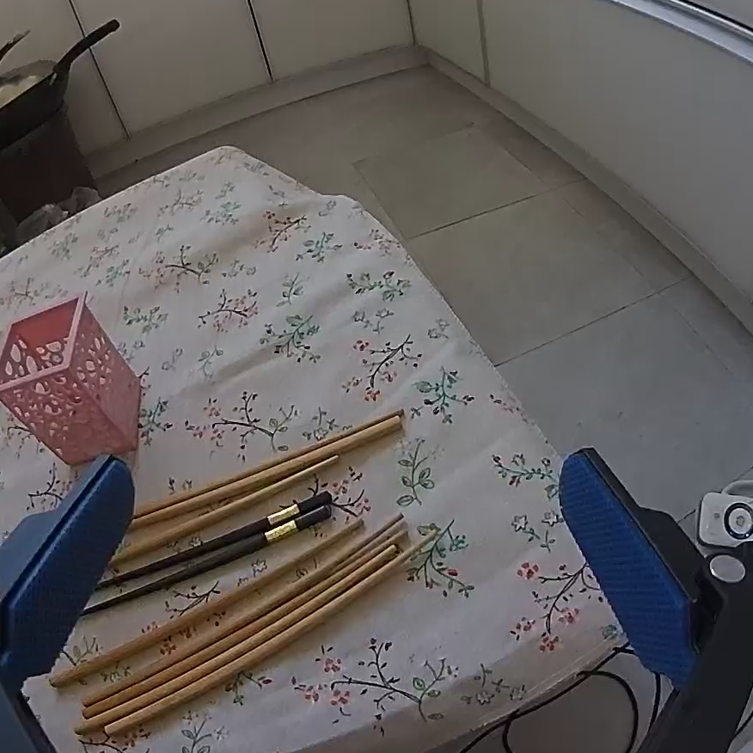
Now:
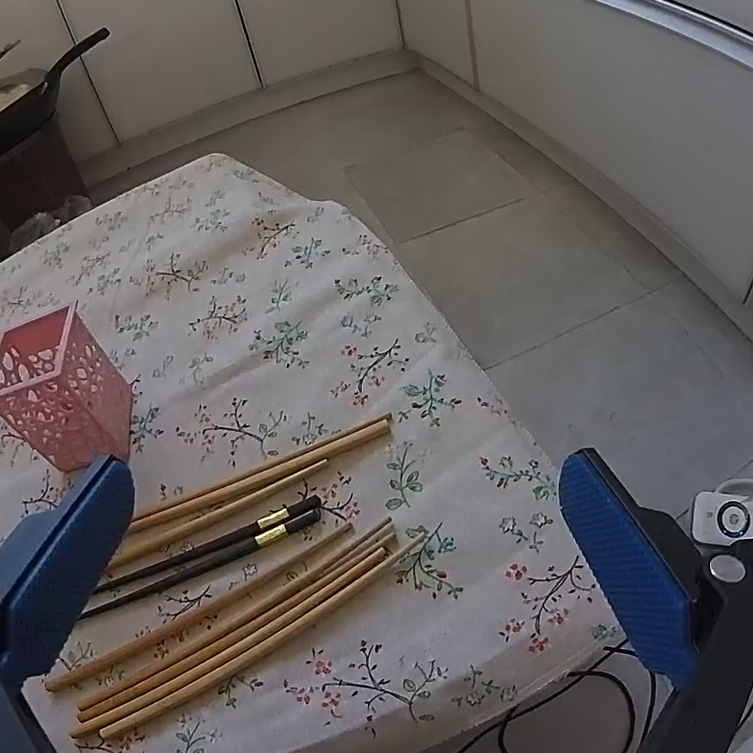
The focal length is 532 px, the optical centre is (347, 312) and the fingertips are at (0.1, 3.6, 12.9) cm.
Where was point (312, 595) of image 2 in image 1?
[322, 592]
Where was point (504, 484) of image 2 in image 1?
[516, 482]
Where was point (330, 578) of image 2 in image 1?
[340, 576]
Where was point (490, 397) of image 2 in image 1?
[502, 394]
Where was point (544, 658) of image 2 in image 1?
[554, 658]
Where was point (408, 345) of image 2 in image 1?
[421, 340]
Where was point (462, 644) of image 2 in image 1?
[472, 642]
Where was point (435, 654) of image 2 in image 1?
[445, 653]
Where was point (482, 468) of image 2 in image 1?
[494, 466]
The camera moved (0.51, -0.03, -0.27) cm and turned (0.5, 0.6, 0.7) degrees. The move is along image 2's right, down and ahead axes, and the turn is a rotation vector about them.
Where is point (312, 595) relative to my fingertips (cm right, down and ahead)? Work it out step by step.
In image 1: (322, 592)
Lens distortion: too large to triangulate
Depth by eye ≈ 27.1 cm
Right of the camera ≈ -2.0 cm
Down from the camera ≈ 16.0 cm
Offset = (right, down, depth) − fingertips = (-2.0, 16.0, 27.1) − (0.1, 3.6, 12.9) = (-2.1, 12.4, 14.2) cm
Between the fingers? no
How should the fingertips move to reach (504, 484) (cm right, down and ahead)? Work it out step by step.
In image 1: (516, 482)
Lens distortion: too large to triangulate
Depth by eye ≈ 29.7 cm
Right of the camera ≈ 9.4 cm
Down from the camera ≈ 10.3 cm
Offset = (right, down, depth) − fingertips = (9.4, 10.3, 29.7) − (0.1, 3.6, 12.9) = (9.3, 6.7, 16.8) cm
Between the fingers? no
